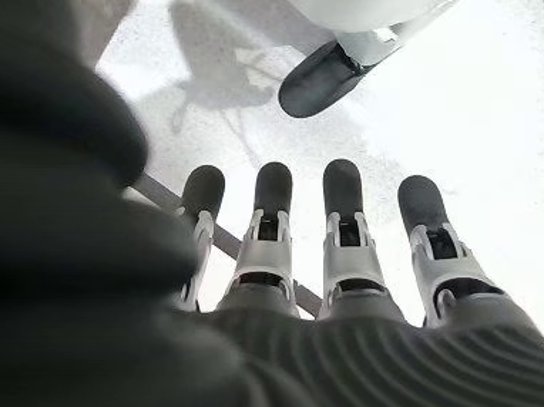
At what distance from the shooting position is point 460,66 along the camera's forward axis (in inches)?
19.86

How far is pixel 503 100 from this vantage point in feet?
1.67

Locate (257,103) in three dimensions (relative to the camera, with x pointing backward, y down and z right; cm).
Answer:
(-54.8, -13.2, -1.9)

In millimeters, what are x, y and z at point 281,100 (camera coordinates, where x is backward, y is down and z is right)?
(-526, -131, 12)

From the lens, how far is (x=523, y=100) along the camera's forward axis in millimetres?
505

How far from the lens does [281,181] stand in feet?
0.52

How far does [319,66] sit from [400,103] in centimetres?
11.4

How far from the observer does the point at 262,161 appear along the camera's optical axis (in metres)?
0.57

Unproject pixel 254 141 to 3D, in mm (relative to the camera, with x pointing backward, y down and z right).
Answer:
(-561, -84, -23)

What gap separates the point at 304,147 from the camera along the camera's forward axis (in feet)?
1.82

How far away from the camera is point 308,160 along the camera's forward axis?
1.829 feet

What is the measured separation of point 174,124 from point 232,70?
108mm

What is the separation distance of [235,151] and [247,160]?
0.02m

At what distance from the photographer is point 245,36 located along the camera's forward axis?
52.8 cm

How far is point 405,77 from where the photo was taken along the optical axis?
51.5 cm

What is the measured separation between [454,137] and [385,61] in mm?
128

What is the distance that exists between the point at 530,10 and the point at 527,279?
13.09 inches

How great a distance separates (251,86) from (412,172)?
0.23 m
